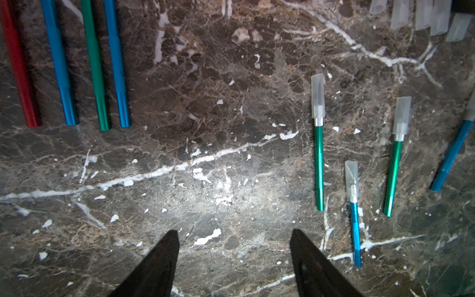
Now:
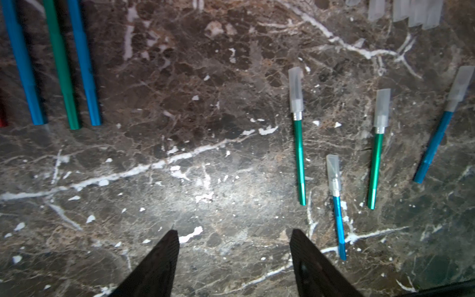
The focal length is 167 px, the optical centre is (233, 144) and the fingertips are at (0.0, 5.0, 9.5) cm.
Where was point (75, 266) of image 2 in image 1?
[97, 264]
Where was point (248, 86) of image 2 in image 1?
[271, 91]
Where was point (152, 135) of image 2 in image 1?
[177, 137]
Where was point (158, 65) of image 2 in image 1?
[186, 70]
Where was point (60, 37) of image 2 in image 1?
[95, 40]
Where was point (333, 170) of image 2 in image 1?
[352, 176]
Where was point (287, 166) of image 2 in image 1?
[306, 171]
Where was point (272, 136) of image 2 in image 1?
[292, 141]
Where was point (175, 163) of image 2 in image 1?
[198, 165]
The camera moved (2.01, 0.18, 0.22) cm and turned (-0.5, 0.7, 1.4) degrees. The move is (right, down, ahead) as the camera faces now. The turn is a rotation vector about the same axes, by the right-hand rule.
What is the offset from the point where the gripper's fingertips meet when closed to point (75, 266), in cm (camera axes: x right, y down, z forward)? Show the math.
Match in image 1: (97, 264)
Lens distortion: small
Without the rotation = (97, 264) rotated by (0.5, -0.7, -1.4) degrees = (97, 266)
Disparity in x = 97 − 75 = 22 px
Pixels from centre = 97 − 233 = -136 px
Depth = (focal length × move right − pixels from centre × move ahead) ÷ disparity = (167 × 2.01 − (-136) × 0.22) ÷ 22 = (335.67 − (-29.92)) ÷ 22 = 365.59 ÷ 22 = 16.6 cm
Right of the camera ≈ -15.8 cm
Down from the camera ≈ 11.5 cm
From the fingertips = (right, down, depth) − fingertips = (-15.8, 11.5, 16.6) − (0.0, 5.0, 9.5) = (-15.8, 6.5, 7.1) cm
Would closing now pinch that exact spot? no
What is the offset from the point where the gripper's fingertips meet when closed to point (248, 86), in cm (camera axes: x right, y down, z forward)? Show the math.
Match in image 1: (271, 91)
Lens distortion: small
Without the rotation = (271, 91) rotated by (0.5, -0.7, -1.4) degrees = (268, 89)
Disparity in x = 268 − 248 = 20 px
Pixels from centre = 268 − 233 = 35 px
Depth = (focal length × move right − pixels from centre × move ahead) ÷ disparity = (167 × 2.01 − 35 × 0.22) ÷ 20 = (335.67 − 7.7) ÷ 20 = 327.97 ÷ 20 = 16.4 cm
Right of the camera ≈ 1.5 cm
Down from the camera ≈ -5.4 cm
From the fingertips = (right, down, depth) − fingertips = (1.5, -5.4, 16.4) − (0.0, 5.0, 9.5) = (1.5, -10.4, 6.9) cm
Would closing now pinch that exact spot? no
